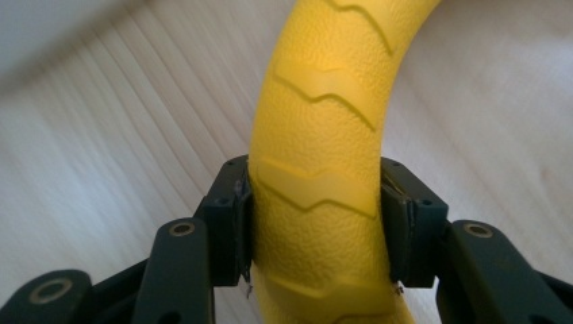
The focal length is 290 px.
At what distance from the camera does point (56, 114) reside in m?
0.15

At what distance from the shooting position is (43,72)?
15.5 centimetres

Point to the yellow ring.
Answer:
(325,135)

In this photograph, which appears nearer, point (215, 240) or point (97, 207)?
point (215, 240)

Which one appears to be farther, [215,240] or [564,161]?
[564,161]

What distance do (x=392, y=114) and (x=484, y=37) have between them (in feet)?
0.19

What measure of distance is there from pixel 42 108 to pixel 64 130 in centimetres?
1.8

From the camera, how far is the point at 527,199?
12.8 cm

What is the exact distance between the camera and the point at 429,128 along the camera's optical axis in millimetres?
136

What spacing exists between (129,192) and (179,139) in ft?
0.12

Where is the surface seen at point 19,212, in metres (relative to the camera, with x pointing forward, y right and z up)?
(0.145, -0.132, -0.025)

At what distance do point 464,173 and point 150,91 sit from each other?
0.511 ft

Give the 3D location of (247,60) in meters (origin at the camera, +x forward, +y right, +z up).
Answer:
(0.148, -0.019, 0.051)

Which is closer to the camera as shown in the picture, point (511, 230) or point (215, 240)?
point (215, 240)

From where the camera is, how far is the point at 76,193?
14.4 cm

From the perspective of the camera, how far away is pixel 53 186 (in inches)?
5.73

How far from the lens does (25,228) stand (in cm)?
14.3

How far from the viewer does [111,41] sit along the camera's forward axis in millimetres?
155
